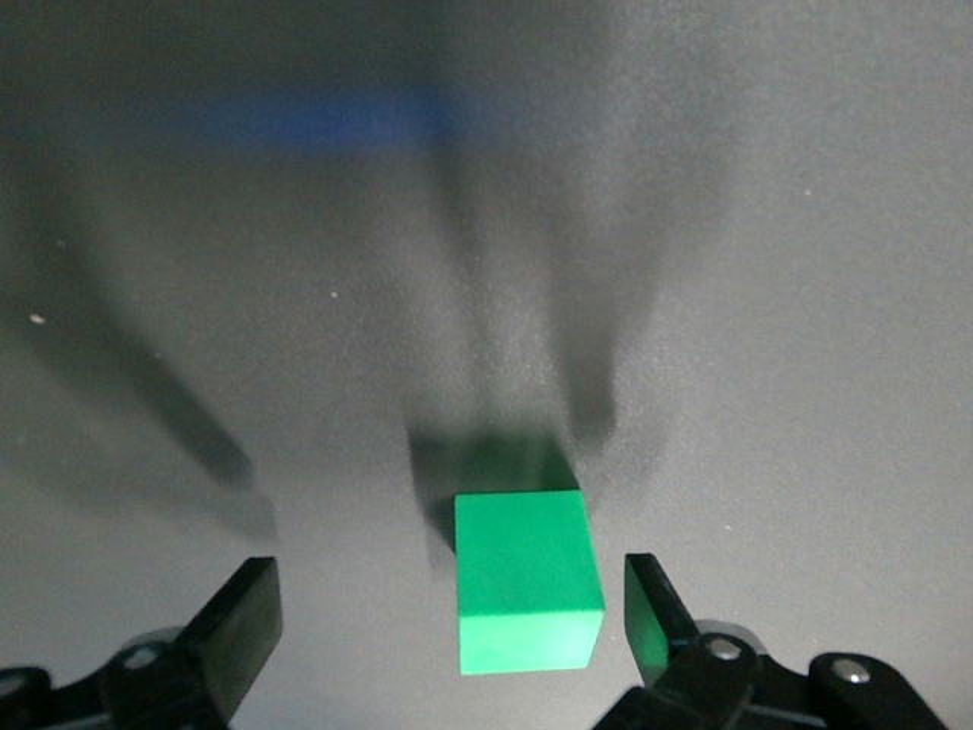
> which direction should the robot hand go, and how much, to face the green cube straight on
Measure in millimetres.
right 19 millimetres; up 14 millimetres
